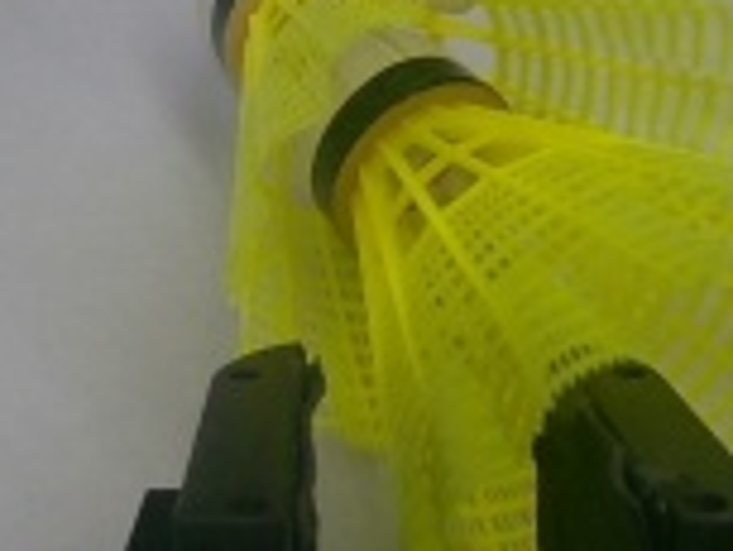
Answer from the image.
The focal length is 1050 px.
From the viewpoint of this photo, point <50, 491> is 12.9 centimetres away.
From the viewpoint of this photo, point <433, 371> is 9.3 centimetres away.
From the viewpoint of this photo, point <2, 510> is 12.6 centimetres away.
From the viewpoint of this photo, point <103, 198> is 15.7 centimetres away.
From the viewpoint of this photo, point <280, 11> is 12.5 centimetres away.
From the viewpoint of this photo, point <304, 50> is 11.7 centimetres away.
